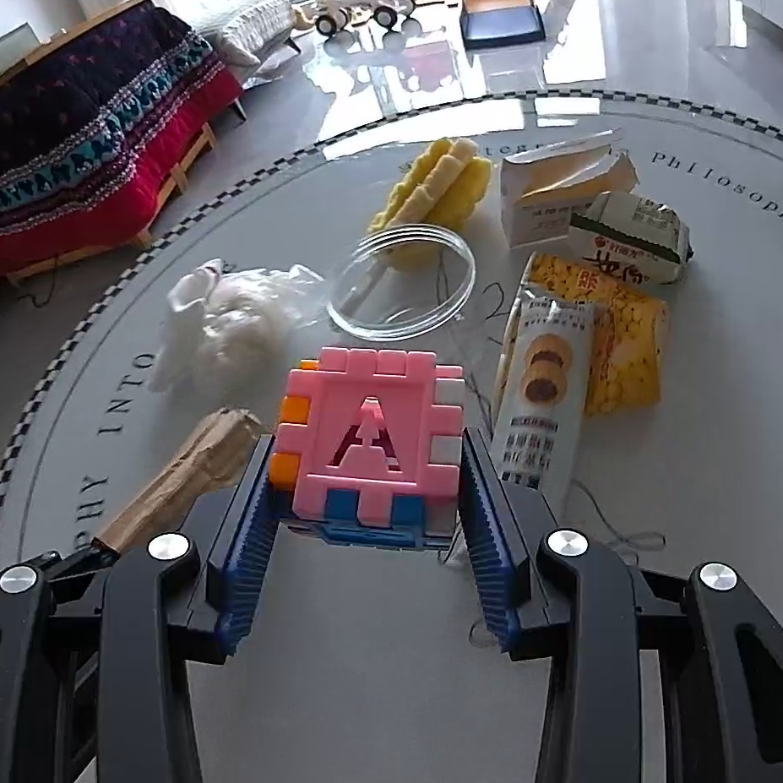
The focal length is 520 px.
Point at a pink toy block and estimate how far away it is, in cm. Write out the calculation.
Position in the image: (380, 433)
Edges: (276, 432), (460, 442)
Span in pixels = √((460 − 276)² + (442 − 432)²) = 184 px
Actual span ≈ 3.8 cm
Depth = focal length × actual span / span in pixels = 520 × 3.8 / 184 = 10.7 cm
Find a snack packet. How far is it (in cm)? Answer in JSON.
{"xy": [629, 341], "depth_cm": 21.3}
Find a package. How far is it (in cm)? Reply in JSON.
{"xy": [549, 182], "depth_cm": 26.2}
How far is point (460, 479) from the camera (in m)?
0.104
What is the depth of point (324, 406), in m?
0.109
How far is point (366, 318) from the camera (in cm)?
33.8
